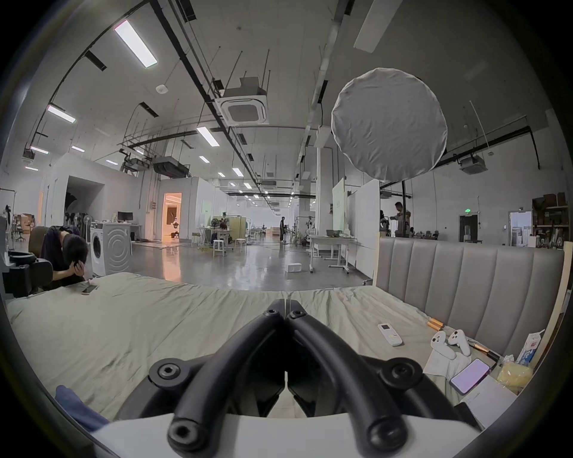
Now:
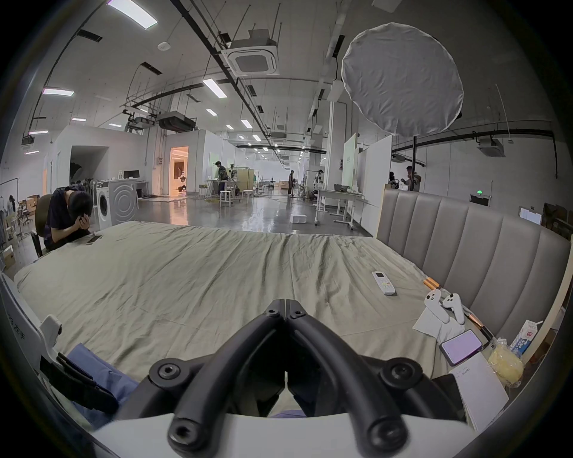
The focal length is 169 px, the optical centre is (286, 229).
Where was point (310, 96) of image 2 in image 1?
[297, 143]
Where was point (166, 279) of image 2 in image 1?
[174, 349]
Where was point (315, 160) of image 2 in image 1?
[305, 205]
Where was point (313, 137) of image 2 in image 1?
[302, 182]
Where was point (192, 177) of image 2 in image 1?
[185, 224]
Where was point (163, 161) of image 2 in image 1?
[157, 206]
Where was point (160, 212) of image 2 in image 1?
[153, 258]
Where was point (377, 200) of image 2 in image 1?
[370, 242]
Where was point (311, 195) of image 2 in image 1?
[303, 241]
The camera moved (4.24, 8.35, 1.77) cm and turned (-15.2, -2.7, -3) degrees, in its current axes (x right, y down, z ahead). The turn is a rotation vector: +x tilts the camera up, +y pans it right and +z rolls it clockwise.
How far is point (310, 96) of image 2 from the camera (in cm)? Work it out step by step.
In image 1: (297, 143)
Lens distortion: too large to triangulate
Depth by eye: about 543.7 cm
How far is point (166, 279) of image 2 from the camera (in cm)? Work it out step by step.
In image 1: (174, 349)
Lens distortion: too large to triangulate
Depth by eye: about 43.8 cm
